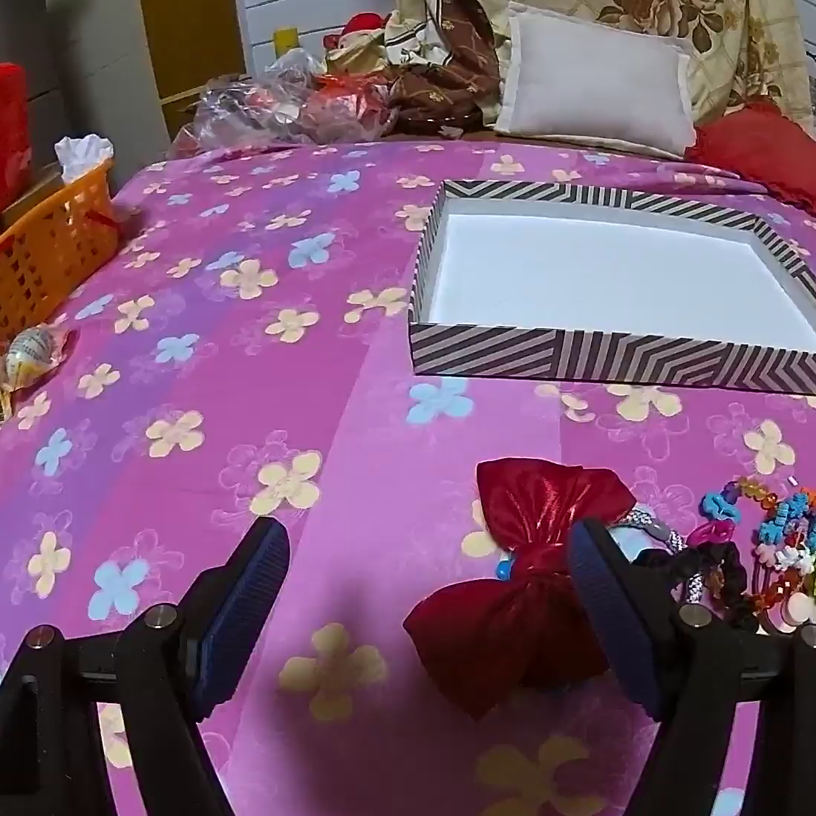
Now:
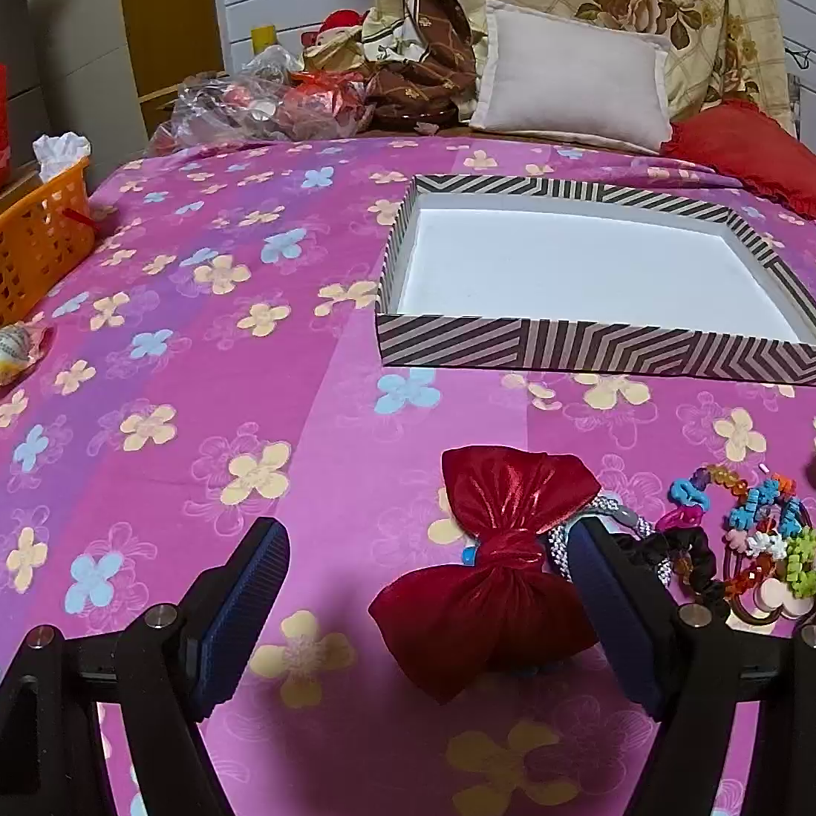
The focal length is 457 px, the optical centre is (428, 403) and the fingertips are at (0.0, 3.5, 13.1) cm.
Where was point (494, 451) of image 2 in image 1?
[529, 464]
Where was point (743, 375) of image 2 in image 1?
[773, 386]
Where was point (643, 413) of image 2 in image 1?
[675, 424]
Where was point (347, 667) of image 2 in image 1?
[379, 681]
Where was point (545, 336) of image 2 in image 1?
[579, 347]
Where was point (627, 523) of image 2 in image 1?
[660, 537]
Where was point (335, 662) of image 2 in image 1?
[366, 676]
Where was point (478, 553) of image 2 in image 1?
[513, 567]
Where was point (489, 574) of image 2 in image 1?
[524, 589]
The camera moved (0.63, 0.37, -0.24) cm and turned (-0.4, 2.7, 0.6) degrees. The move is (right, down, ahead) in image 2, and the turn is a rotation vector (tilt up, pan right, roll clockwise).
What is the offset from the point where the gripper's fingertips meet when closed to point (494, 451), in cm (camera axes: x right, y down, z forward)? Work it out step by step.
In image 1: (529, 464)
Lens distortion: too large to triangulate
Depth ≈ 19.4 cm
Right of the camera = (x − centre x) × depth / focal length = (494 − 428) × 19.4 / 457 = 2.8 cm
Down from the camera = (y − centre y) × depth / focal length = (451 − 403) × 19.4 / 457 = 2.0 cm
Offset = (right, down, depth) − fingertips = (2.8, 2.0, 19.4) − (0.0, 3.5, 13.1) = (2.8, -1.5, 6.3) cm
Is that point where the fingertips would close? no
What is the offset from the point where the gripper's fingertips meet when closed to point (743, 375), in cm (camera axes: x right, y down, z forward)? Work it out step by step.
In image 1: (773, 386)
Lens distortion: too large to triangulate
Depth ≈ 24.2 cm
Right of the camera ≈ 20.2 cm
Down from the camera ≈ -1.8 cm
Offset = (right, down, depth) − fingertips = (20.2, -1.8, 24.2) − (0.0, 3.5, 13.1) = (20.2, -5.3, 11.1) cm
Is that point where the fingertips would close? no
